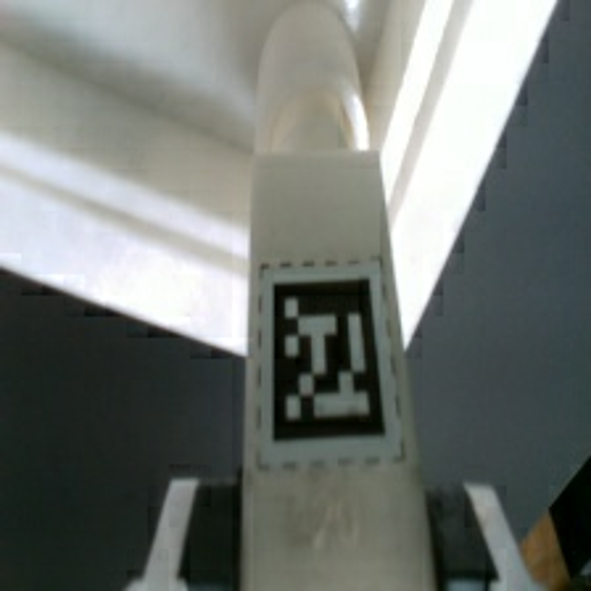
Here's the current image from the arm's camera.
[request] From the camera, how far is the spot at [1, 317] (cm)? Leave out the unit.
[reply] 17.3
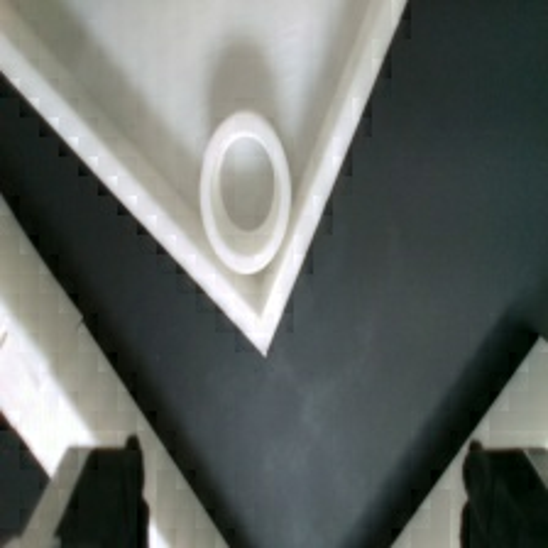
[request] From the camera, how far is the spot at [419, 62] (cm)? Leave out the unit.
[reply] 16.4
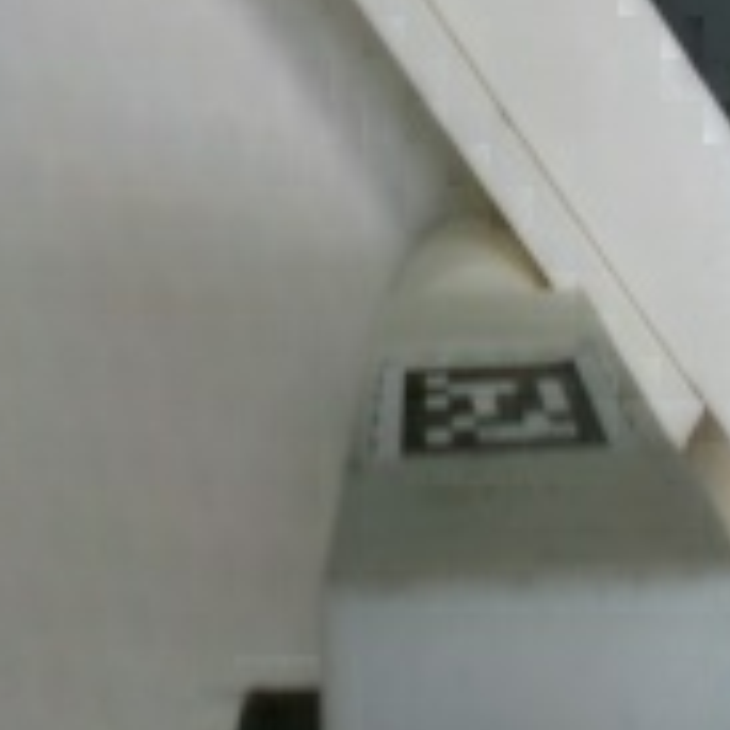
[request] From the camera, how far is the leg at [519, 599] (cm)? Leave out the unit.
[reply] 6.0
